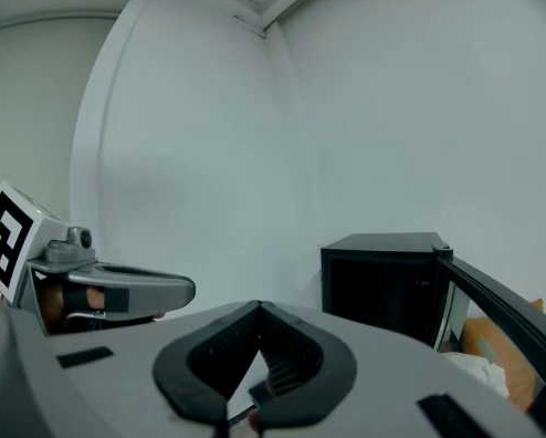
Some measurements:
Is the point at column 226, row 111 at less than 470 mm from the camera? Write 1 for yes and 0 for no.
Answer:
0
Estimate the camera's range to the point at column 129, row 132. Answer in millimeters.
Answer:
~428 mm.
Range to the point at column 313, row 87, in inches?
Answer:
~33.8 in.
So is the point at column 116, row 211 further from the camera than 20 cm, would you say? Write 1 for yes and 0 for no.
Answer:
1
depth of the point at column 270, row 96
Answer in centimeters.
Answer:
~95.5 cm.
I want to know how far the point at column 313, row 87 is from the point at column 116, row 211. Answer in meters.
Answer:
~1.164 m.
